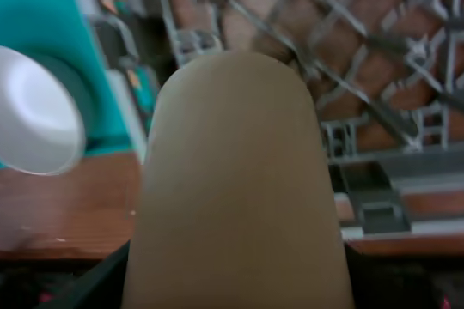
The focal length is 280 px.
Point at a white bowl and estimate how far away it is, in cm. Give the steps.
Pixel: (23, 123)
Endpoints: (24, 56), (24, 171)
Apparent size = 171 − 56 = 115 px
Actual size ≈ 11.0 cm
Depth = focal length × actual size / apparent size = 280 × 11.0 / 115 = 26.8 cm
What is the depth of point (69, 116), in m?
0.29
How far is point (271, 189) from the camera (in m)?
0.07
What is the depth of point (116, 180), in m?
0.33
